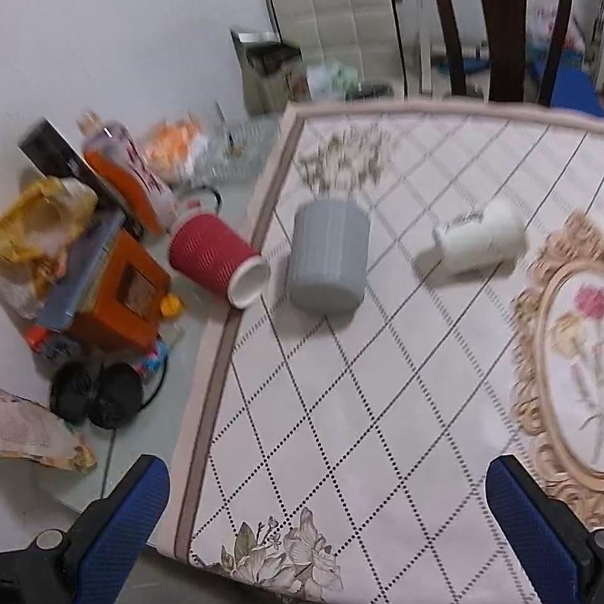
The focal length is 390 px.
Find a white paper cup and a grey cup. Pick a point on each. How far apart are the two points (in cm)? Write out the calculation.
White paper cup: pixel (484, 236), depth ≈ 35.3 cm
Grey cup: pixel (327, 268), depth ≈ 36.0 cm
Difference across the image ≈ 16.1 cm
Depth difference = 36.0 - 35.3 = 0.7 cm
Straight-line distance = √(difference across the image² + depth difference²) = √(16.1² + 0.7²) = 16.1 cm
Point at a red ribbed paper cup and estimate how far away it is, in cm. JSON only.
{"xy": [208, 251], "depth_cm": 40.3}
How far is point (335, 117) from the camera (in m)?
0.560
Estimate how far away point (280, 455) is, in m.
0.369
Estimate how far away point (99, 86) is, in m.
0.456
